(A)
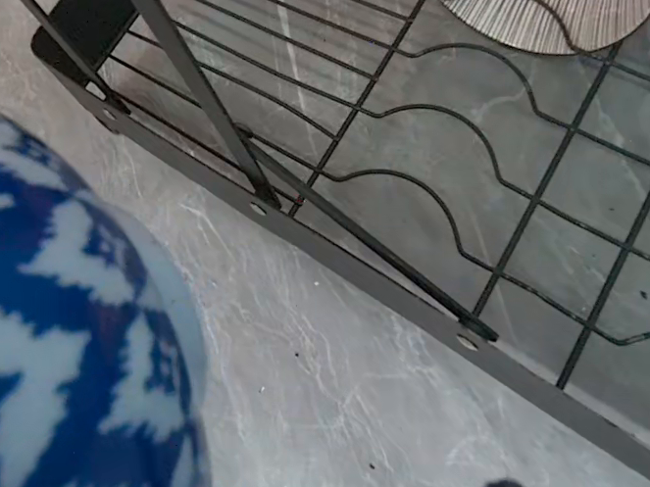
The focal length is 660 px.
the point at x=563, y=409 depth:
28.1 cm
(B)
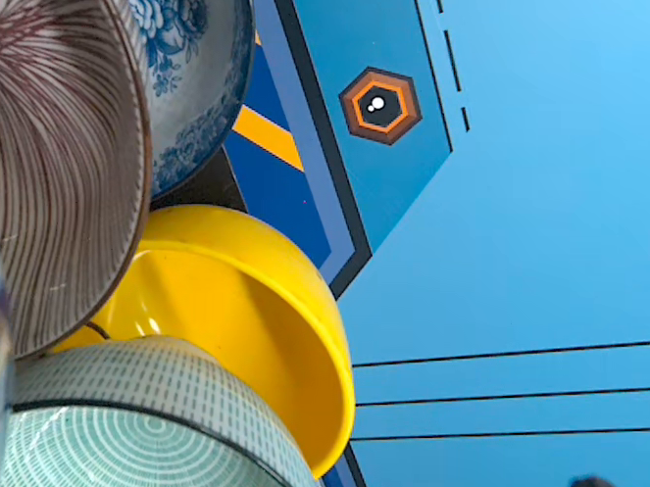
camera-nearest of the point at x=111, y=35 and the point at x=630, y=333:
the point at x=111, y=35
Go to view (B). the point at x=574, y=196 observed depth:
40.2 cm
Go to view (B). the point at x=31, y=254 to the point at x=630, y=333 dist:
39.7 cm
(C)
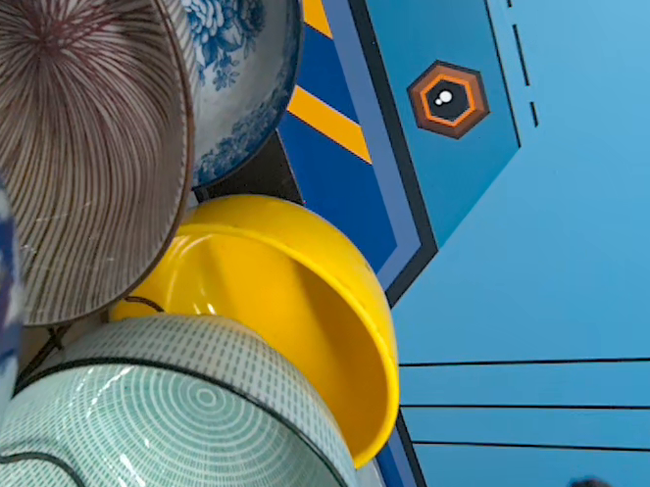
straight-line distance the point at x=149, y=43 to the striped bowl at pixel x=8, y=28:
4.7 cm
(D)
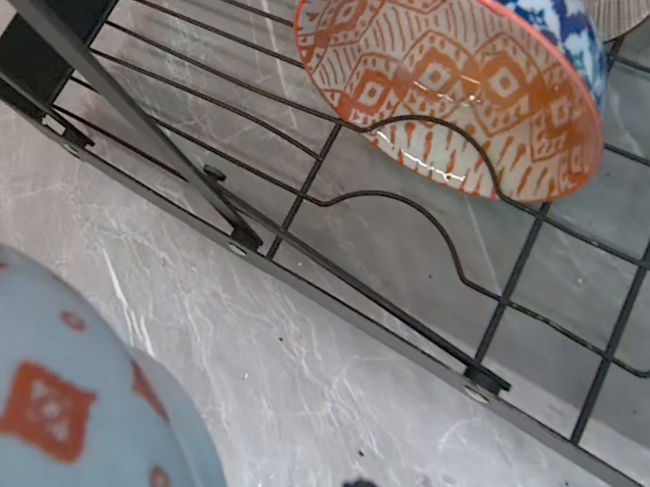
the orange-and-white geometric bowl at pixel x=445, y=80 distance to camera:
29.4 cm
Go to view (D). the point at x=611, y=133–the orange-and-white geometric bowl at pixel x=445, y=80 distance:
7.2 cm
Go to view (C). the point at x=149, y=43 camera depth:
16.8 cm
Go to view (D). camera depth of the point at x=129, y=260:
32.7 cm
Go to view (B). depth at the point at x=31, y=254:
15.1 cm
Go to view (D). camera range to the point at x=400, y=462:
28.3 cm
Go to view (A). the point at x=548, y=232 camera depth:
31.4 cm
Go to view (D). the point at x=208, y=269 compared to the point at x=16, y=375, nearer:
the point at x=16, y=375
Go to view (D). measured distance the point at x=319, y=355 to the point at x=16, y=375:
23.3 cm
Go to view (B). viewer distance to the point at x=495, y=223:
42.1 cm
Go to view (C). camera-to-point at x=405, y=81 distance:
39.7 cm
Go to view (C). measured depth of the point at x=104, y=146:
17.9 cm
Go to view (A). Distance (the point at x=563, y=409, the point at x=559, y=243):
6.8 cm
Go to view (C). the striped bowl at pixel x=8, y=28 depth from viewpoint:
17.6 cm
